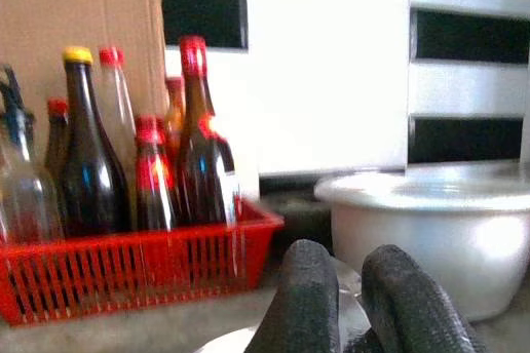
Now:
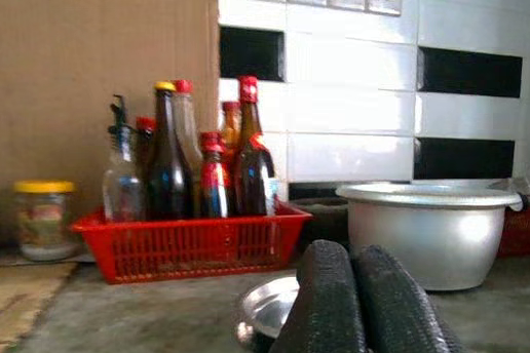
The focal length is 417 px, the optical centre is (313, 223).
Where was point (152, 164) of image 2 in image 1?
[68, 162]
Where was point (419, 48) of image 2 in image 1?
[411, 8]
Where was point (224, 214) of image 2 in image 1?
[169, 225]
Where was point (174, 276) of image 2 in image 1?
[103, 311]
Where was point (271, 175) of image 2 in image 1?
[230, 171]
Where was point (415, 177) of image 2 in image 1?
[410, 163]
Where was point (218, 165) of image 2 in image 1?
[157, 161]
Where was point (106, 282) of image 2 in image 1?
[7, 326]
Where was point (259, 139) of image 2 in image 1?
[211, 124]
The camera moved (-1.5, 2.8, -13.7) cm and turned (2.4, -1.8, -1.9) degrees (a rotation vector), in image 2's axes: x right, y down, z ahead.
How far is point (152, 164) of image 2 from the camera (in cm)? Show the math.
Same point in image 1: (68, 162)
Lens distortion: small
Without the rotation = (68, 162) rotated by (-2.4, 1.8, 1.9) degrees = (88, 173)
Disparity in x = 88 - 152 = -64 px
Pixels from centre = 88 - 313 = -225 px
Depth = (focal length * move right - pixels from centre * move ahead) / disparity = (417 * (-1.5) - (-225) * (-13.7)) / (-64) = (-625.5 - 3082.5) / (-64) = -3708 / (-64) = 57.9 cm
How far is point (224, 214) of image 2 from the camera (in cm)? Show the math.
Same point in image 1: (169, 225)
Lens distortion: small
Without the rotation = (169, 225) rotated by (-2.4, 1.8, 1.9) degrees = (183, 238)
Disparity in x = 183 - 224 = -41 px
Pixels from centre = 183 - 313 = -130 px
Depth = (focal length * move right - pixels from centre * move ahead) / disparity = (417 * (-1.5) - (-130) * (-13.7)) / (-41) = (-625.5 - 1781) / (-41) = -2406.5 / (-41) = 58.7 cm
